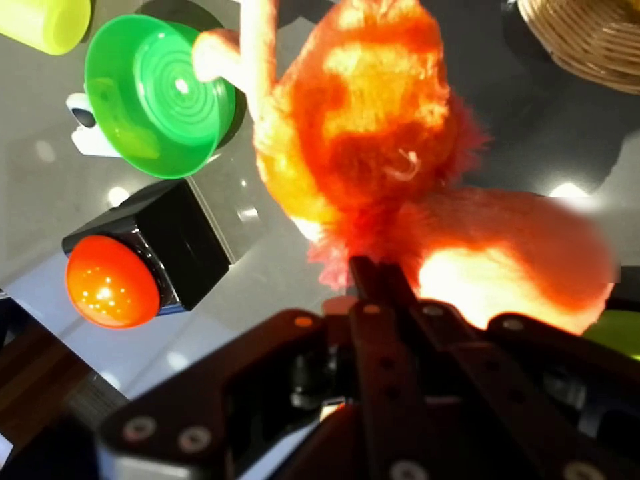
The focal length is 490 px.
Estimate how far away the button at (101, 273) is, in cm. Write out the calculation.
Actual span ≈ 8.4 cm
Opposite edges: (78, 242), (139, 325)
Span in the image = √((139 − 78)² + (325 − 242)²) = 103 px
Depth = focal length × actual span ÷ span in the image = 490 × 8.4 ÷ 103 = 40.0 cm
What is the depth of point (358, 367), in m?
0.097
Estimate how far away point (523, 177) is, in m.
0.324
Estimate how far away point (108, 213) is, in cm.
46.2
